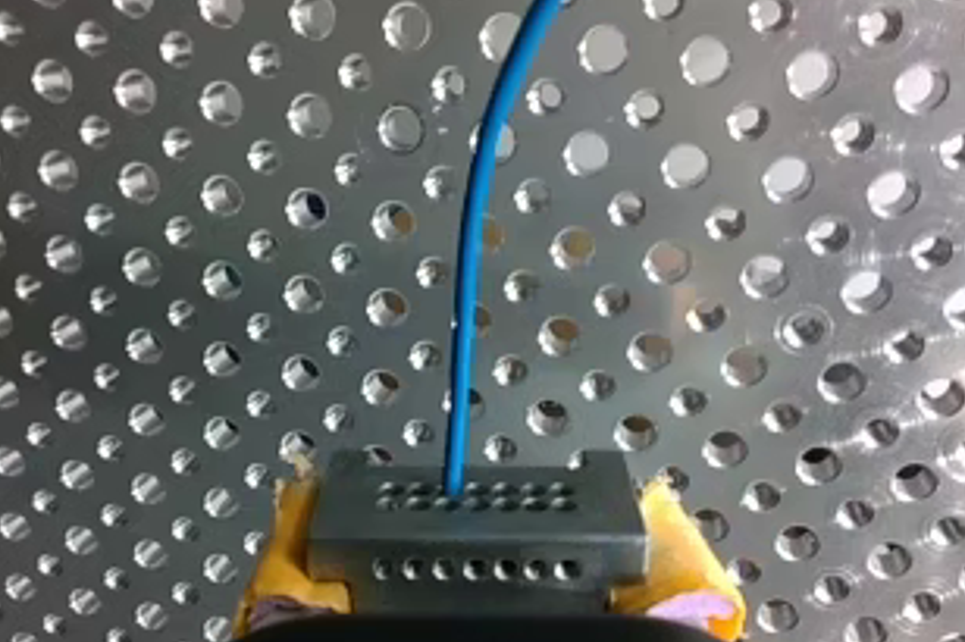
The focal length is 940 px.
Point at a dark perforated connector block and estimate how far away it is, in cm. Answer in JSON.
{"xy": [524, 546], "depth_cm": 11.5}
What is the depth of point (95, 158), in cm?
21.6
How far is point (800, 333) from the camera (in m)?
0.201
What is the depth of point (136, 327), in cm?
23.0
